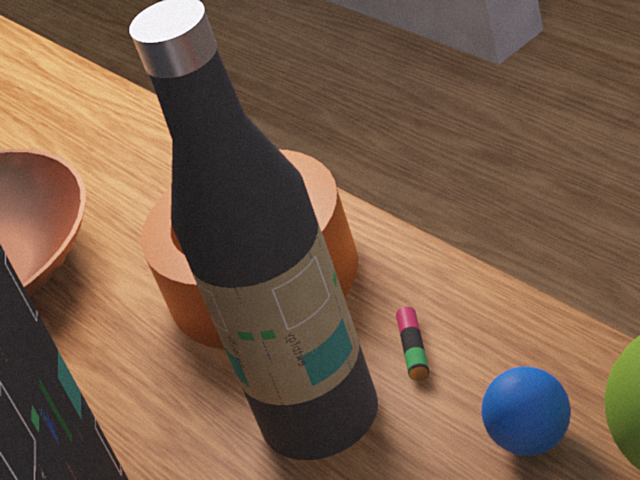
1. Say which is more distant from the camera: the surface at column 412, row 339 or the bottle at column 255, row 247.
the surface at column 412, row 339
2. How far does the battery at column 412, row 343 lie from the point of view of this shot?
about 680 millimeters
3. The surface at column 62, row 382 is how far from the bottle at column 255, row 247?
about 110 millimeters
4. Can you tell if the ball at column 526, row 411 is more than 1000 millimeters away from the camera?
no
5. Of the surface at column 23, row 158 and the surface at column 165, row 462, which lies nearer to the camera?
the surface at column 165, row 462
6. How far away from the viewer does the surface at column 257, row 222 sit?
about 565 millimeters
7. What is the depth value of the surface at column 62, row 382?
about 602 millimeters
